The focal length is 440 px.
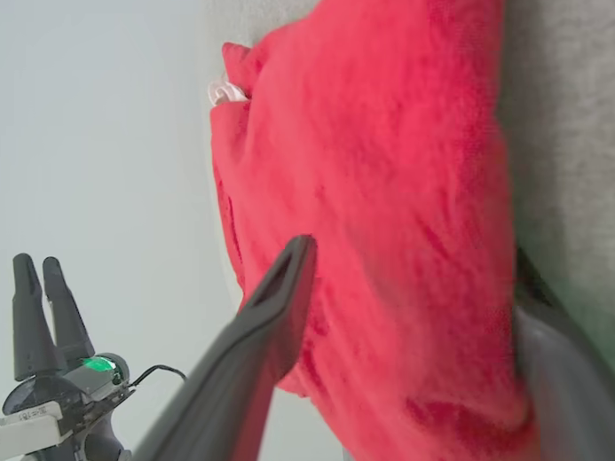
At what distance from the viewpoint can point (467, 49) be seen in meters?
0.078

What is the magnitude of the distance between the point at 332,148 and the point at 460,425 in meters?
0.079

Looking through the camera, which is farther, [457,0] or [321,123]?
[321,123]

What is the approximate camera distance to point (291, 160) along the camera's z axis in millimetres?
154

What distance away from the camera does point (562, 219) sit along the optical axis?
0.077m

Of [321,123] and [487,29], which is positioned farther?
[321,123]

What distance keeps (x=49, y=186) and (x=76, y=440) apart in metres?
0.684

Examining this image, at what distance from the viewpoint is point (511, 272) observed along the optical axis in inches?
3.23

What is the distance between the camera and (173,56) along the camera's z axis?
95.7 centimetres

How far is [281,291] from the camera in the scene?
90 millimetres

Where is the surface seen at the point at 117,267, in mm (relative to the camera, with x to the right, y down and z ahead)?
(-348, 68, 890)

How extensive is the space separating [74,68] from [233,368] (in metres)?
0.985

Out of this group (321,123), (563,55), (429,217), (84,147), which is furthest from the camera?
(84,147)

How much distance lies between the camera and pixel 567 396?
0.201ft

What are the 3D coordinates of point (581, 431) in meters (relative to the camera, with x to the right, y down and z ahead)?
(0.040, 0.030, 0.057)

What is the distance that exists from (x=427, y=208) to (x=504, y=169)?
0.061 ft

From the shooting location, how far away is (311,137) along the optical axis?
0.440ft

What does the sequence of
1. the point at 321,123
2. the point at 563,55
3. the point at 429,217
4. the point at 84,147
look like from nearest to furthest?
the point at 563,55
the point at 429,217
the point at 321,123
the point at 84,147

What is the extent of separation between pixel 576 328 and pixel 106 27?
1.052 metres

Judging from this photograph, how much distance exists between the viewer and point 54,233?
868 mm

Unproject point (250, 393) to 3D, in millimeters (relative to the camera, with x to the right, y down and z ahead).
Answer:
(-9, 27, 74)

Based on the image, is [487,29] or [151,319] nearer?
[487,29]

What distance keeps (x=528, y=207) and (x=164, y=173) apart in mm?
902
